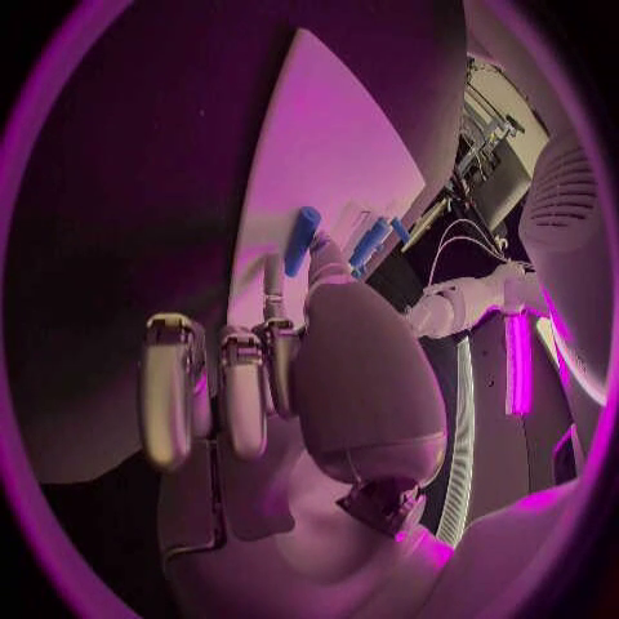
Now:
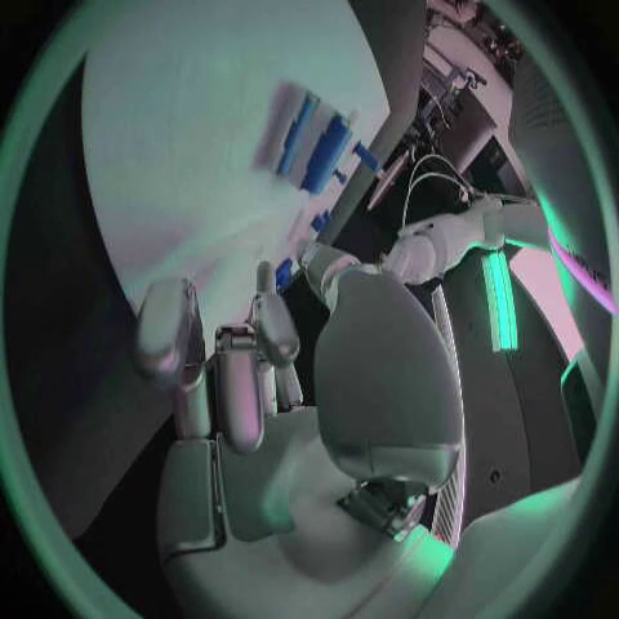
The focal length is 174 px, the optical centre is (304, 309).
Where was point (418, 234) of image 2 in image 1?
[440, 294]
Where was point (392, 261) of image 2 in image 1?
[414, 315]
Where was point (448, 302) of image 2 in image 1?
[473, 355]
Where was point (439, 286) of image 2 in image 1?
[465, 339]
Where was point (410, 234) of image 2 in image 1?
[433, 293]
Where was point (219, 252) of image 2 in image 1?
[285, 299]
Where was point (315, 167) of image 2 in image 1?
[359, 252]
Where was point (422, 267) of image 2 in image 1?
[440, 324]
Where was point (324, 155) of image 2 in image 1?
[366, 246]
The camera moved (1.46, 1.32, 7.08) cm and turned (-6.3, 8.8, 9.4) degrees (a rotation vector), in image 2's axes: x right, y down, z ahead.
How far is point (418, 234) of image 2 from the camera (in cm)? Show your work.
In image 1: (440, 294)
Lens distortion: too large to triangulate
Estimated depth ≈ 32.8 cm
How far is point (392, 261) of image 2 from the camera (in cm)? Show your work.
In image 1: (414, 315)
Lens distortion: too large to triangulate
Estimated depth ≈ 33.2 cm
